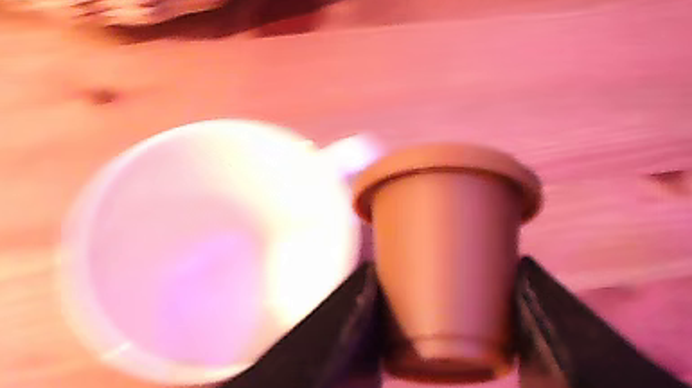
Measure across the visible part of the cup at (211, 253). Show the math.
True size ≈ 8.3 cm
Edge pixels: (192, 384), (231, 119)
Apparent size = √((231 − 192)² + (384 − 119)²) = 268 px
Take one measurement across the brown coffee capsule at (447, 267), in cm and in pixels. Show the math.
True size ≈ 3.4 cm
Edge pixels: (447, 144), (447, 383)
Apparent size = 383 − 144 = 239 px
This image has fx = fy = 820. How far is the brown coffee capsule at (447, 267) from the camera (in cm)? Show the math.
Distance from the camera = focal length × true size ÷ apparent size = 820 × 3.4 ÷ 239 = 11.7 cm
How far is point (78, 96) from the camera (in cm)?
36.0
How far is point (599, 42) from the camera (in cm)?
39.6
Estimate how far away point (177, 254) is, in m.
0.305
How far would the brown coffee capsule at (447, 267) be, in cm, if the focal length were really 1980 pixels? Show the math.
Distance from the camera = focal length × true size ÷ apparent size = 1980 × 3.4 ÷ 239 = 28.2 cm
